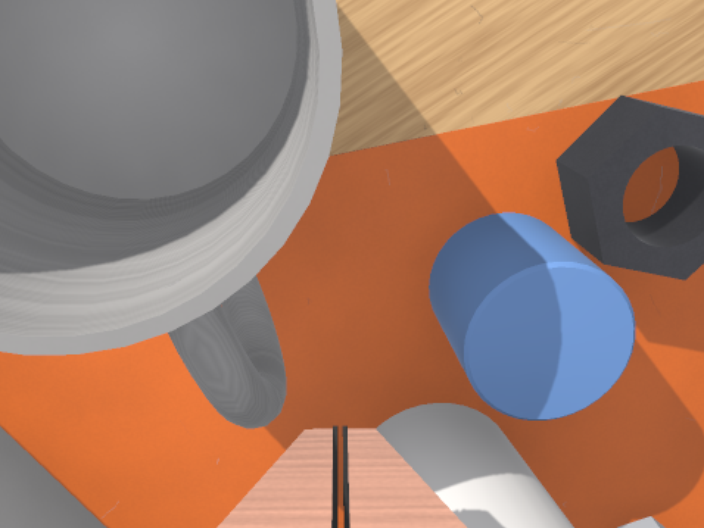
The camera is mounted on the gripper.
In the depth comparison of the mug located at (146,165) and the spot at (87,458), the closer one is the mug located at (146,165).
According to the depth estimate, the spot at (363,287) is 19.5 centimeters from the camera.
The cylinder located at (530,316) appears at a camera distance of 16.0 centimeters.
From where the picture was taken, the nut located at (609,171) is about 17.0 centimeters away.
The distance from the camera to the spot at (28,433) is 19.9 centimeters.
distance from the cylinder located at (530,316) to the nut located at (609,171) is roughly 4.0 centimeters
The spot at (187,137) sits 17.3 centimeters from the camera.
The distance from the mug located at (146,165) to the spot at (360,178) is 5.2 centimeters.
